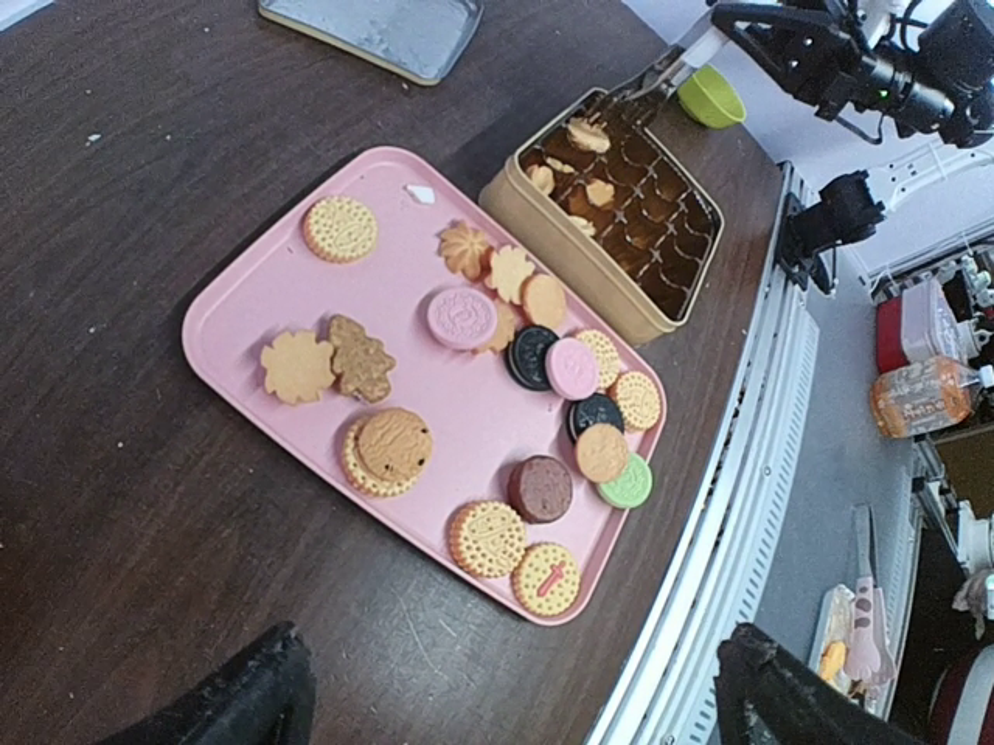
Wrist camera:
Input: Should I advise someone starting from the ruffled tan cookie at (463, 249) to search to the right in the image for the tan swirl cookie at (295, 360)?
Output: No
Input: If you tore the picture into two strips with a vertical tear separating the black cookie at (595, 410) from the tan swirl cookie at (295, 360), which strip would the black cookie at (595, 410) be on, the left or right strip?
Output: Right
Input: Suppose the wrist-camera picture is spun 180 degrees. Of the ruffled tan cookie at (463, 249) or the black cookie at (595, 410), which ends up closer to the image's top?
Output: The black cookie
